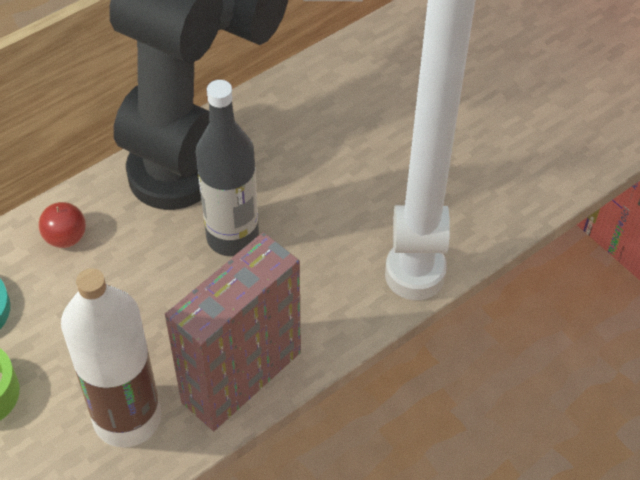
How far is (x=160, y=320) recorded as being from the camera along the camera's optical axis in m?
1.58

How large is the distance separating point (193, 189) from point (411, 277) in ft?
1.12

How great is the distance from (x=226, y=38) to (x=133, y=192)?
1.544 feet

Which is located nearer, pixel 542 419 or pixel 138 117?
pixel 138 117

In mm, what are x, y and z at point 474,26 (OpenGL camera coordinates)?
(255, 352, -1924)

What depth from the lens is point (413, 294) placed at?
159.0 cm

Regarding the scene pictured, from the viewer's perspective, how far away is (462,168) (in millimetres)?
1745

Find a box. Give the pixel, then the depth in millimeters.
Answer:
[236,330], 1360 millimeters

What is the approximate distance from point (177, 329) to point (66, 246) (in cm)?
36.3

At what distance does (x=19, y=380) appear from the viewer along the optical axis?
1.53 meters

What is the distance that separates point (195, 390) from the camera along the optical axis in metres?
1.43

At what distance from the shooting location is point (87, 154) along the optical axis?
2.03 meters

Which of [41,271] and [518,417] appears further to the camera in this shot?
[518,417]

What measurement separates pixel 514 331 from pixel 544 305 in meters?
0.09

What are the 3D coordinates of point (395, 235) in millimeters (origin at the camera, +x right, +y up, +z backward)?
(99, 6, -1526)

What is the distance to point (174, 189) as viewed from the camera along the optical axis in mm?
1672

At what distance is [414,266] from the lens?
5.142 ft

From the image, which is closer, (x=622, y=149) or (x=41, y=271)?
(x=41, y=271)
